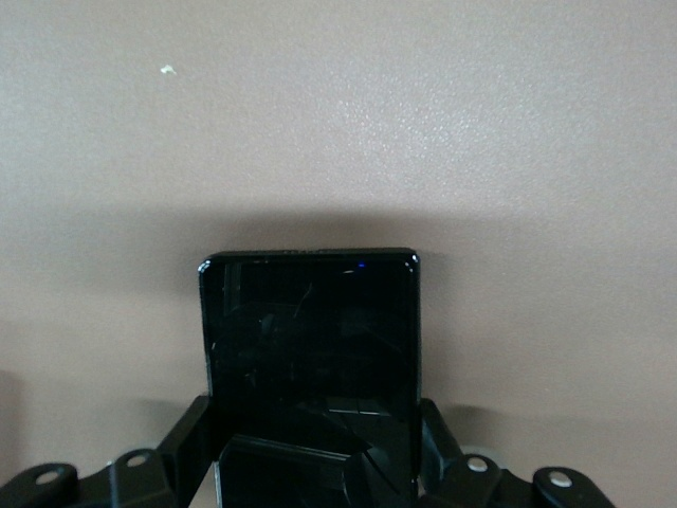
Please tell me the depth of pixel <220, 148> as seen from the camera. In centimeters, please. Leave out the unit.
Answer:
13.3
What depth would a depth sensor at the camera report for pixel <440, 107> (centimeters)? Leave out the unit.
Answer:
12.6
distance from camera to pixel <630, 312> (centimeters)? Leave out the unit.
Answer:
13.3
